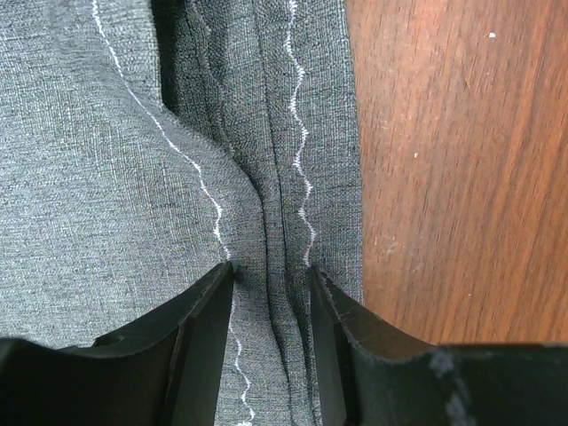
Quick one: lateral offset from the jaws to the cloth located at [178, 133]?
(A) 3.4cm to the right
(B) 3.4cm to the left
B
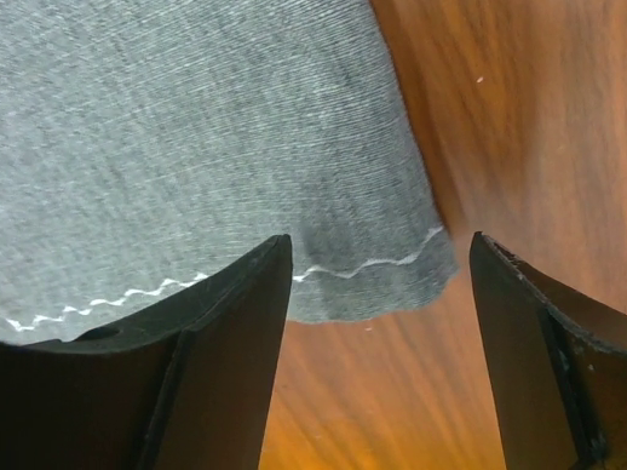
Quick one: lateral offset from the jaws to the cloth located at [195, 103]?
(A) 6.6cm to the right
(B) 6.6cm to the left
B
